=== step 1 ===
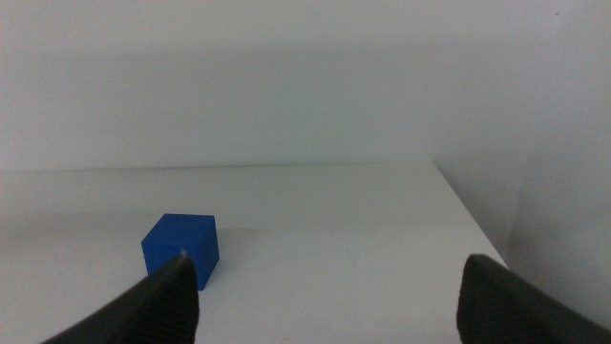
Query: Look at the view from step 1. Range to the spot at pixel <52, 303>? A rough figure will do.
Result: 38 cm
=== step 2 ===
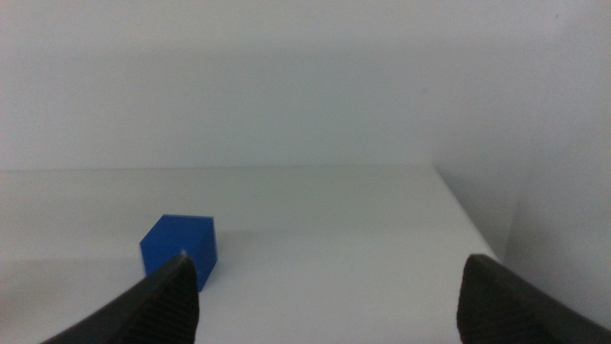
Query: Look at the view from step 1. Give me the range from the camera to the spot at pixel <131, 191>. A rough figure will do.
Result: 58 cm
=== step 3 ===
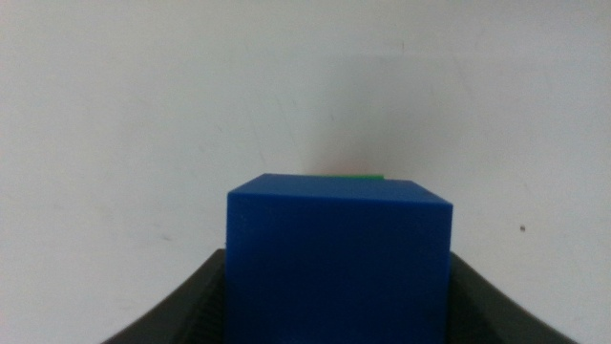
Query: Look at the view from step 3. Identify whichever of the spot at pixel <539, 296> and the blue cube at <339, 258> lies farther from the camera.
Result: The spot at pixel <539, 296>
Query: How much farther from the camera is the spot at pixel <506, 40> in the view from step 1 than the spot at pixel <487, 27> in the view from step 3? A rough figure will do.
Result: 29 cm
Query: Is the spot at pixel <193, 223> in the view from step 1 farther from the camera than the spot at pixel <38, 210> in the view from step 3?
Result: Yes
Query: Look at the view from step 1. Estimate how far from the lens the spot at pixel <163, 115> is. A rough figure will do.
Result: 63 cm
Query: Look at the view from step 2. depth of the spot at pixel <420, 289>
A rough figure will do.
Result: 42 cm
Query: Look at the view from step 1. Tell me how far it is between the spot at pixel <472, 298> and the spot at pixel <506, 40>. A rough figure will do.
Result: 58 cm
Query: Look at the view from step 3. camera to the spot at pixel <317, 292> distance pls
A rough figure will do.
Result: 12 cm
